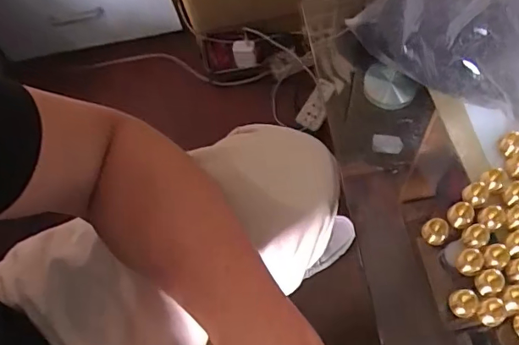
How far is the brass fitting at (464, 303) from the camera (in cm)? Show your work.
Endpoints: (448, 303), (479, 303)
Physical size ≈ 2.5 cm
Size in pixels = 479 - 448 = 31 px
Focal length ≈ 470 px
Depth = focal length · physical size / size in pixels = 470 · 2.5 / 31 = 37.9 cm
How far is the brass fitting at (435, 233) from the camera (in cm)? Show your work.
Endpoints: (420, 232), (449, 232)
Physical size ≈ 2.5 cm
Size in pixels = 449 - 420 = 29 px
Depth = focal length · physical size / size in pixels = 470 · 2.5 / 29 = 40.5 cm
